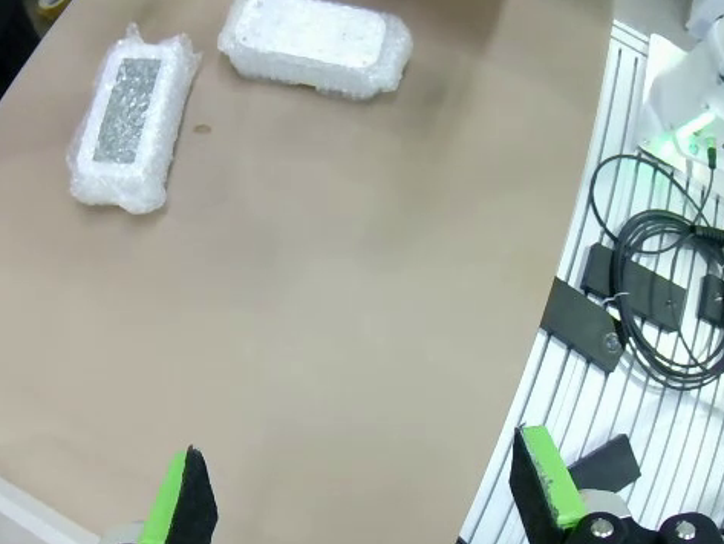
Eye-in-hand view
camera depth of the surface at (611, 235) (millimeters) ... 668
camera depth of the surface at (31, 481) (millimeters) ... 403
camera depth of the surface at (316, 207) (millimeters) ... 489
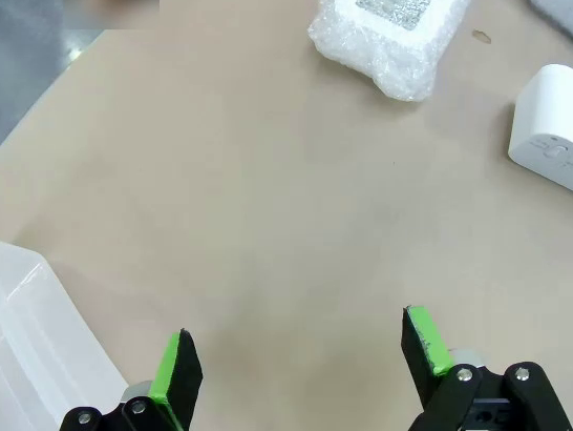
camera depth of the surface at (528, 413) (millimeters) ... 73
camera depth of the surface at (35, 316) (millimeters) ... 197
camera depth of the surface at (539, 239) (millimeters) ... 221
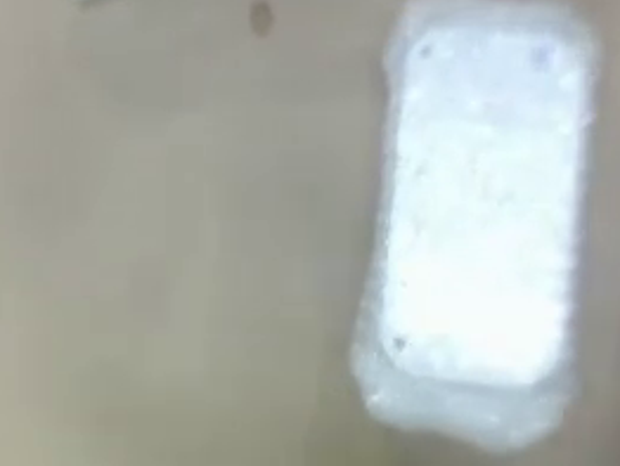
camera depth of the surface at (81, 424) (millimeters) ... 387
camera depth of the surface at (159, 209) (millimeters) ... 387
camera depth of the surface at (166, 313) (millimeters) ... 384
